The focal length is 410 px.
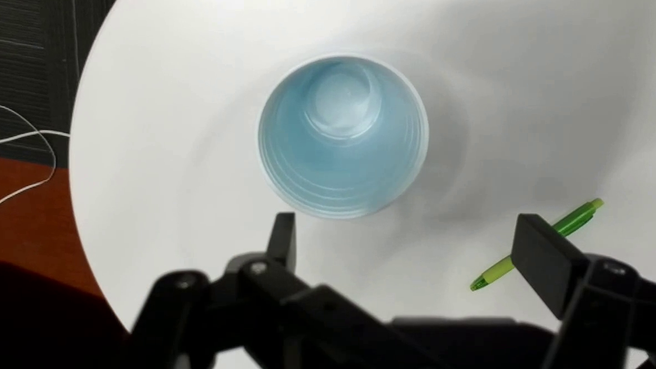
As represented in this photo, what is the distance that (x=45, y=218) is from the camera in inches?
47.77

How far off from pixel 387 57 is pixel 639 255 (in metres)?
0.30

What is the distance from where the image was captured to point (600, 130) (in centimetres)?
33.5

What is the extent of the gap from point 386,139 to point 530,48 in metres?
0.14

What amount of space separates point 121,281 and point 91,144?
0.14 meters

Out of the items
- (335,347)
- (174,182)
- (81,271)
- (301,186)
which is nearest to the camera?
(335,347)

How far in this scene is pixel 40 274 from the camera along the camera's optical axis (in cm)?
128.9

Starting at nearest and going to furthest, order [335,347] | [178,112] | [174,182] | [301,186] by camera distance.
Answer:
[335,347]
[301,186]
[178,112]
[174,182]

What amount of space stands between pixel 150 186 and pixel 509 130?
12.40 inches

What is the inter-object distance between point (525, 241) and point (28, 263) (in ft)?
5.03

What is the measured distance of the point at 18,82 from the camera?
106.6 centimetres

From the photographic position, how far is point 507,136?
340 mm

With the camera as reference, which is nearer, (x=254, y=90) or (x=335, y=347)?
(x=335, y=347)

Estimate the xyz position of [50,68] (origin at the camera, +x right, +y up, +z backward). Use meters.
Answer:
(-0.716, 0.298, -1.048)

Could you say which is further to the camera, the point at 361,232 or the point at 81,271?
the point at 81,271

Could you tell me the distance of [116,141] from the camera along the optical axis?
349mm

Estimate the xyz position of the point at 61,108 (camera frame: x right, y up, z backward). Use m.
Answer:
(-0.712, 0.202, -1.086)

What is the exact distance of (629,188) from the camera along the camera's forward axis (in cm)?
35.3

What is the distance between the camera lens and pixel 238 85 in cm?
32.9

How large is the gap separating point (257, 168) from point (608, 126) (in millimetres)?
295

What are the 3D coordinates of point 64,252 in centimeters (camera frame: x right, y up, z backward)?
(-81.1, -20.9, -125.4)

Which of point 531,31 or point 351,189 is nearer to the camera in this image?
point 351,189

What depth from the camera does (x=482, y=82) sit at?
323 millimetres
